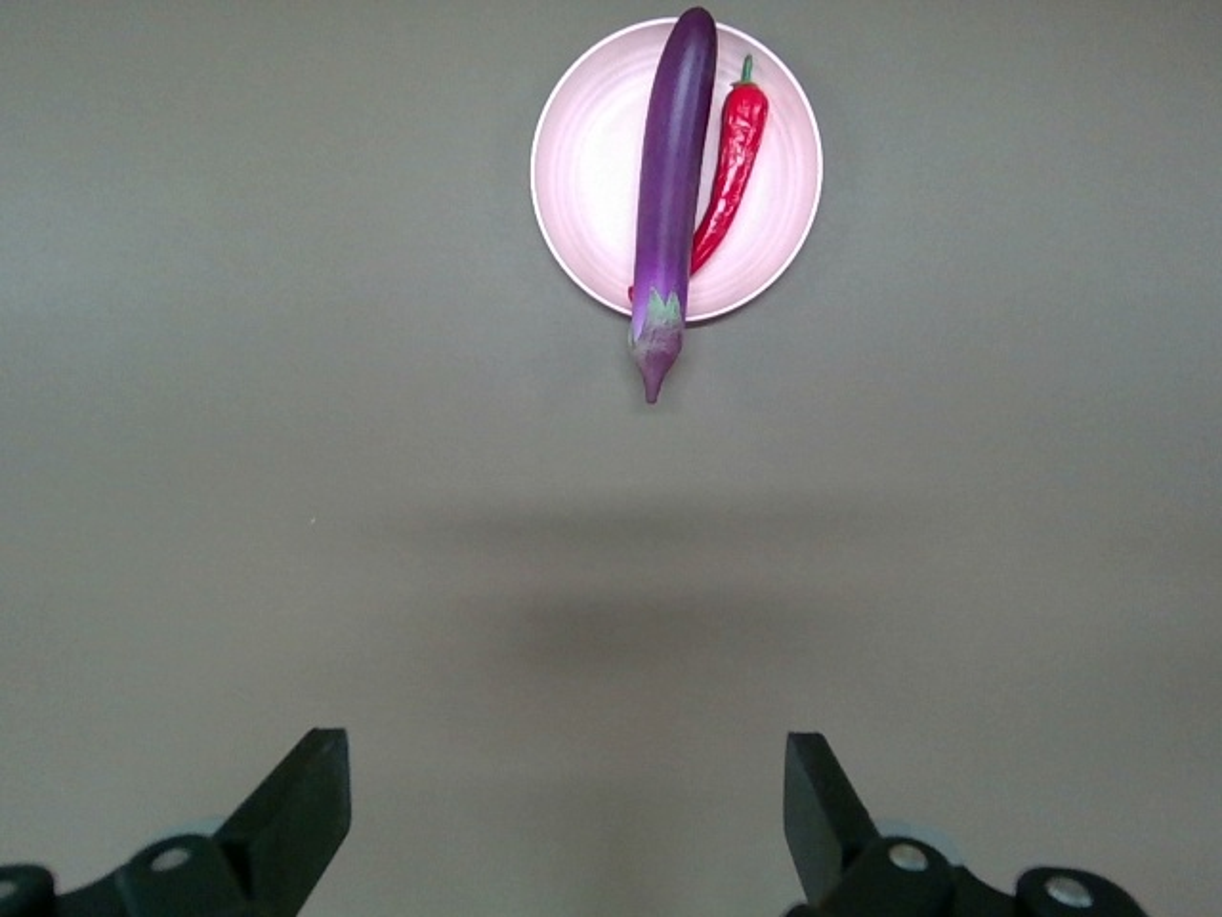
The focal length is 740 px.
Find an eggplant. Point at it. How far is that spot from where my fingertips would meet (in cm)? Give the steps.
Where the fingertips would meet: pixel (570, 746), depth: about 16.4 cm
Eggplant: pixel (669, 172), depth: about 46.2 cm
Ahead = object depth - fingertip depth = 46.2 - 16.4 = 29.8 cm
Right of the fingertips: about 4.3 cm
Down from the fingertips: about -24.6 cm
Distance = sqrt(ahead^2 + right^2 + down^2) = sqrt(29.8^2 + 4.3^2 + (-24.6)^2) = 38.9 cm
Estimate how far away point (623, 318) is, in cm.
53.9
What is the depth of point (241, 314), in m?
0.552
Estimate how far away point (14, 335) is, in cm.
56.4
